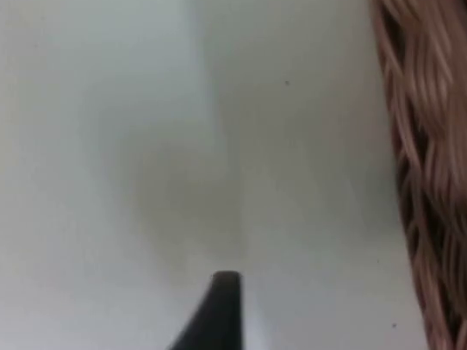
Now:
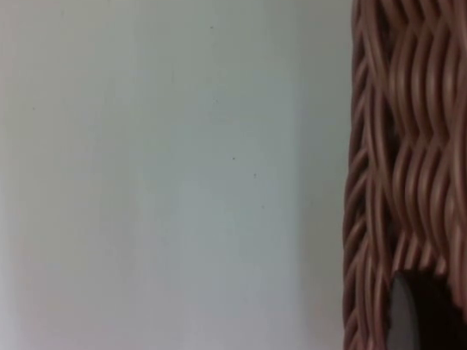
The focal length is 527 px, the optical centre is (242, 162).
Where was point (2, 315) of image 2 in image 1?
out of view
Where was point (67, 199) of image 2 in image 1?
out of view
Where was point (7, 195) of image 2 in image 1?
out of view
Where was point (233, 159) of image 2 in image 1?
out of view
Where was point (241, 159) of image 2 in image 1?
out of view
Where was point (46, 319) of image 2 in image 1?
out of view
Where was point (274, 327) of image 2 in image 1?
out of view
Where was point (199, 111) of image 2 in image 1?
out of view
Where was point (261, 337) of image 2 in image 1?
out of view
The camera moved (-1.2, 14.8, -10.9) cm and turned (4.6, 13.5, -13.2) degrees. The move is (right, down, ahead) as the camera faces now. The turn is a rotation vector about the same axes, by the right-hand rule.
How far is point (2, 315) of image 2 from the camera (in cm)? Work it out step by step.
Match in image 1: out of view, so can't triangulate
Depth by eye ≈ 23.3 cm
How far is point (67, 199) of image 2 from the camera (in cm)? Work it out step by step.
Match in image 1: out of view, so can't triangulate
Depth by eye ≈ 24.0 cm
